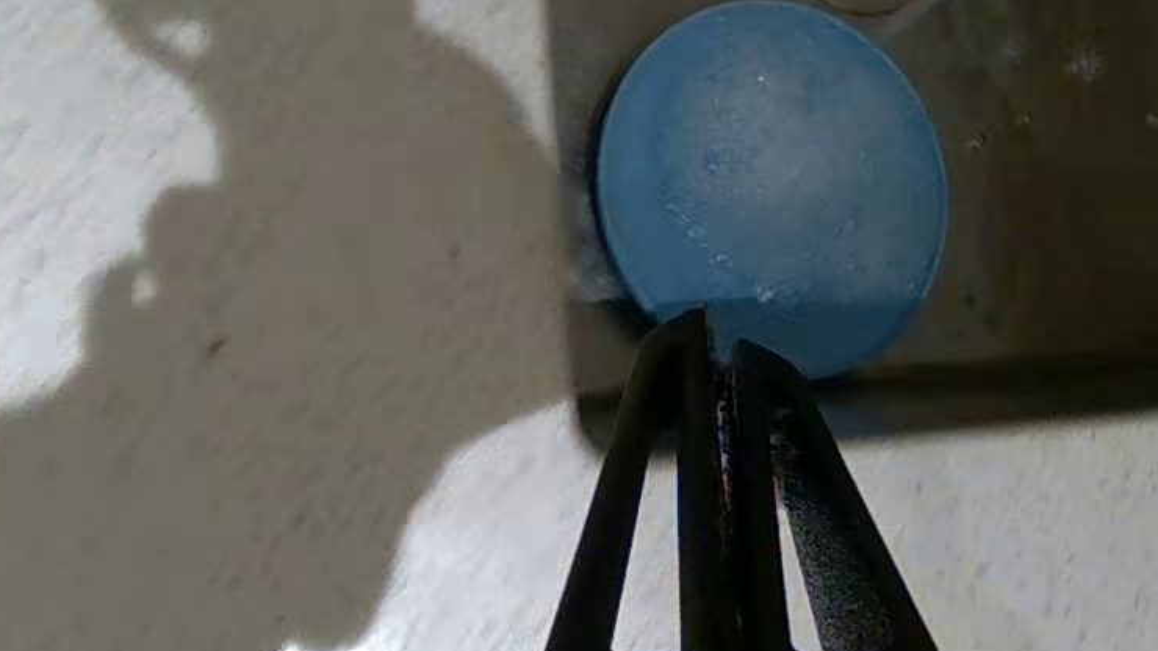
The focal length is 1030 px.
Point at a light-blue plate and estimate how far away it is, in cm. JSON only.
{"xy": [772, 185], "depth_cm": 54.0}
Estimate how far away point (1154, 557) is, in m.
0.356
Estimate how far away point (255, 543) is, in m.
0.264
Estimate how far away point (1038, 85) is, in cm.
61.2
